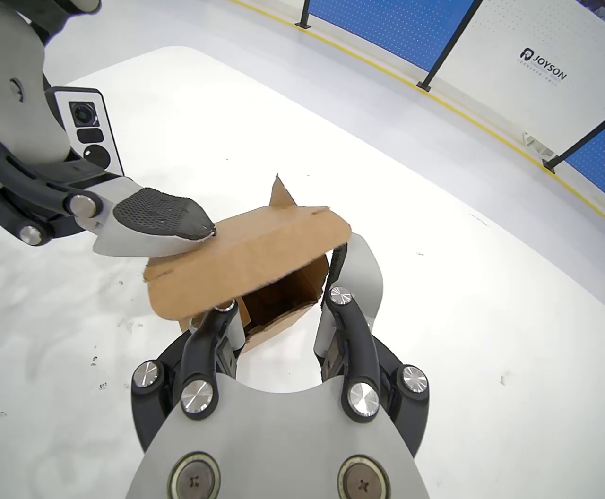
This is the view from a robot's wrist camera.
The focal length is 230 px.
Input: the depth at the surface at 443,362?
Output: roughly 8.6 in
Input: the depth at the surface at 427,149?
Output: roughly 62.2 in
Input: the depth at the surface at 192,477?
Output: roughly 1.8 in
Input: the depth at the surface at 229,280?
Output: roughly 3.4 in
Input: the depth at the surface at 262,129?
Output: roughly 13.5 in
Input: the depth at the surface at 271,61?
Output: roughly 72.4 in
